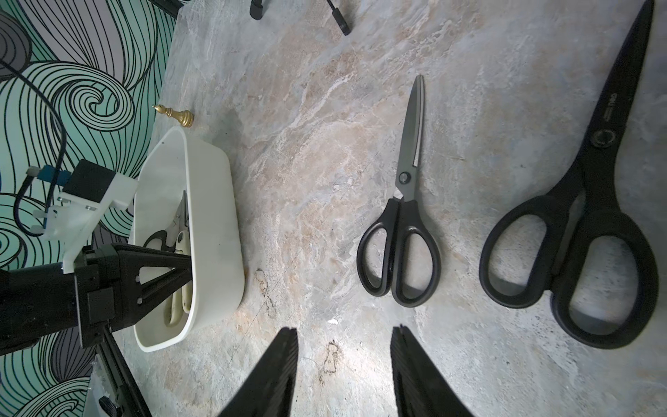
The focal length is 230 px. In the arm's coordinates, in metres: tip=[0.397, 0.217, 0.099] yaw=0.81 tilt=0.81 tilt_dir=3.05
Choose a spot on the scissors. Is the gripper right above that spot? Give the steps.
Scissors: at (589, 176)
Spot straight below the gripper: (407, 296)
Offset right in the picture ~ 0.101 m
Offset up in the picture ~ 0.071 m
Picture right, in the arm's axes = (cos(yaw), sin(yaw)) = (cos(0.81), sin(0.81)) = (0.689, 0.724)
Picture up, in the arm's axes = (-sin(yaw), cos(yaw)) = (-0.724, 0.689)
Move = offset right * picture right + offset up * picture up = 0.101 * (0.689, 0.724) + 0.071 * (-0.724, 0.689) = (0.018, 0.122) m
Target = tip + move = (0.397, 0.217) + (0.018, 0.122) = (0.415, 0.339) m
Length of the move = sqrt(0.018**2 + 0.122**2) = 0.123 m
Lined up (within 0.02 m)? 0.123 >= 0.02, so no
